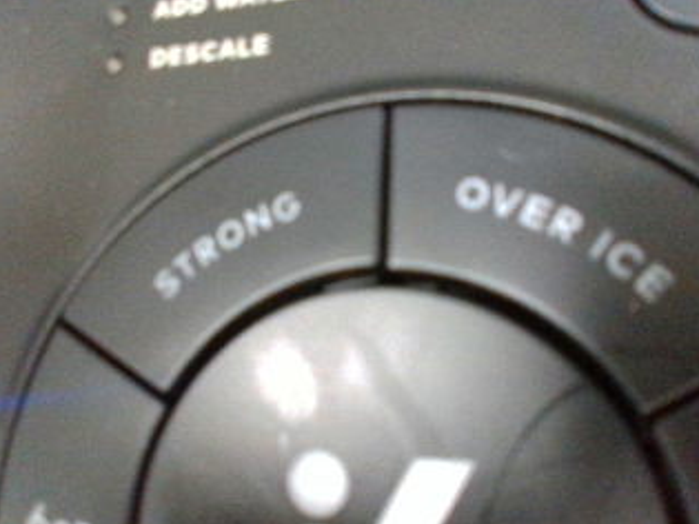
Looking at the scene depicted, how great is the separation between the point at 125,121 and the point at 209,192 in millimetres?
12

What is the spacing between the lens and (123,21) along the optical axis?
0.064 m

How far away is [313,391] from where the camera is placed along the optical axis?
0.165ft

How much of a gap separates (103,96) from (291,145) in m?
0.020

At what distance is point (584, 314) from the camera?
4.5cm

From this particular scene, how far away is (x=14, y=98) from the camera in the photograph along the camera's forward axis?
0.066m

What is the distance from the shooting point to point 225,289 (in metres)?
0.054

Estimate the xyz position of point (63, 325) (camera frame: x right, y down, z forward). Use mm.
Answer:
(-24, 5, 58)

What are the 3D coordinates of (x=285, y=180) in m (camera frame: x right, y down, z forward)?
(-0.005, -0.006, 0.054)

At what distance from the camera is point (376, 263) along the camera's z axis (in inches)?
1.99

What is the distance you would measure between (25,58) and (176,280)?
0.098 feet

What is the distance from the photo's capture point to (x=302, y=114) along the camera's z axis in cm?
5.6

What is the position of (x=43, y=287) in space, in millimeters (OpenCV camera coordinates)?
(-27, 2, 61)

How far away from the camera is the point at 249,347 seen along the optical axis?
5.2 cm

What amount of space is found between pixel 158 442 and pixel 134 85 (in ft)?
0.103

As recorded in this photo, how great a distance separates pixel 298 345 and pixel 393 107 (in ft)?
0.065

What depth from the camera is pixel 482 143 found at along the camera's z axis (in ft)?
0.163

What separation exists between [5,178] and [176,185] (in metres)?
0.019
